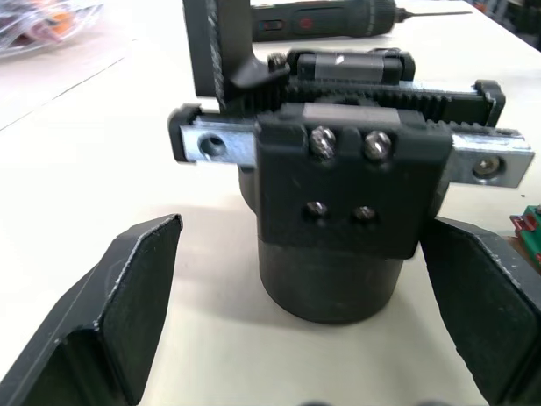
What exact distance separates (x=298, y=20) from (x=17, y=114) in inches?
10.46

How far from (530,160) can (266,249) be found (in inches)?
2.73

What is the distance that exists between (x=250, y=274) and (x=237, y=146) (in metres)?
0.06

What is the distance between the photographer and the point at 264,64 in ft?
0.29

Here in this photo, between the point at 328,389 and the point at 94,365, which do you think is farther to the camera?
the point at 328,389

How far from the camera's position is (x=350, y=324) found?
10.8 cm

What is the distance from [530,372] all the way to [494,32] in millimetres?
474

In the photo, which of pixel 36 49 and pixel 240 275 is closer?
pixel 240 275

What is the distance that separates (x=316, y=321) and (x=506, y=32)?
46.8 cm

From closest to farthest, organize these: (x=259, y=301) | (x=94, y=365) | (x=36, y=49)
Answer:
(x=94, y=365) → (x=259, y=301) → (x=36, y=49)

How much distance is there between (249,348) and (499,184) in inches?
3.10

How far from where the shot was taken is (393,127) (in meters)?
0.07

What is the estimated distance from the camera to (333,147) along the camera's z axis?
6.7 cm

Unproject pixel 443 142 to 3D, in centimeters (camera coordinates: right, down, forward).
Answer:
(3.2, -1.1, 6.2)

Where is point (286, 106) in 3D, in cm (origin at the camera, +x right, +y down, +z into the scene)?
(0.3, -2.0, 7.0)

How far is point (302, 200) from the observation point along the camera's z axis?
0.240 ft

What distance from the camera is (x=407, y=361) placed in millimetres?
97

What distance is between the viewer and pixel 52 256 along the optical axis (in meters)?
0.13

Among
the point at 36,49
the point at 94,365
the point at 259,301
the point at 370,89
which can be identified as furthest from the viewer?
the point at 36,49

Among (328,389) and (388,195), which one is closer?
(388,195)

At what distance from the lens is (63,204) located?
159 mm

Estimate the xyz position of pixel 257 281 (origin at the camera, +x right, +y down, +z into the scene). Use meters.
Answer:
(-0.005, 0.027, 0.122)

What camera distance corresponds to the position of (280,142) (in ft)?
0.22
